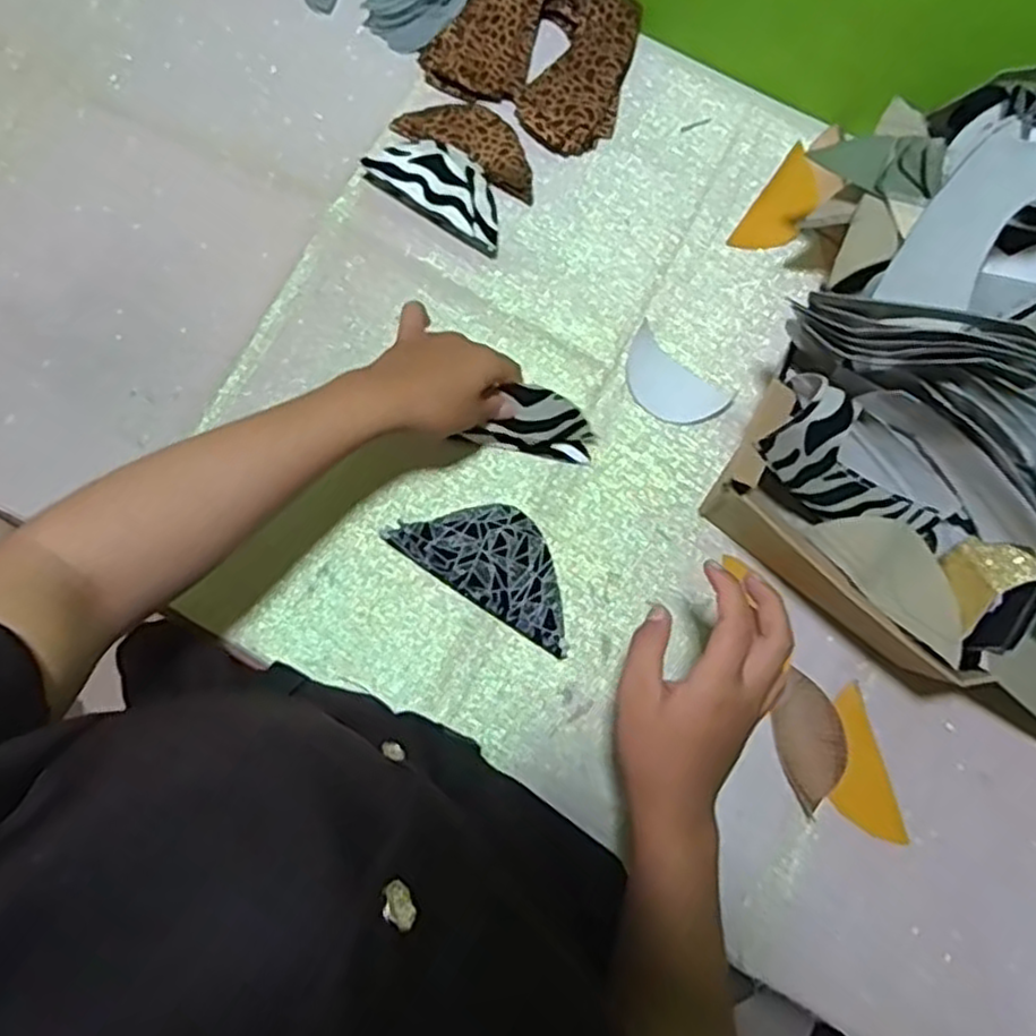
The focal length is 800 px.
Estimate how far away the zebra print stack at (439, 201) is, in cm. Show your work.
Endpoints: (361, 158), (498, 244)
Actual span ≈ 12.9 cm
Span in pixels = √((498 − 361)² + (244 − 158)²) = 162 px
Depth = focal length × actual span / span in pixels = 800 × 12.9 / 162 = 63.7 cm
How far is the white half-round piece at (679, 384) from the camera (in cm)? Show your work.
Endpoints: (633, 335), (723, 413)
Actual span ≈ 9.3 cm
Span in pixels = √((723 − 633)² + (413 − 335)²) = 119 px
Depth = focal length × actual span / span in pixels = 800 × 9.3 / 119 = 62.5 cm
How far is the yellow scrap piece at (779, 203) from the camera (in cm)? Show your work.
Endpoints: (803, 147), (732, 248)
Actual span ≈ 10.0 cm
Span in pixels = √((803 − 732)² + (248 − 147)²) = 123 px
Depth = focal length × actual span / span in pixels = 800 × 10.0 / 123 = 65.0 cm
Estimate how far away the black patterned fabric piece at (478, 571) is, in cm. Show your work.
Endpoints: (383, 531), (565, 651)
Actual span ≈ 15.8 cm
Span in pixels = √((565 − 383)² + (651 − 531)²) = 218 px
Depth = focal length × actual span / span in pixels = 800 × 15.8 / 218 = 58.0 cm
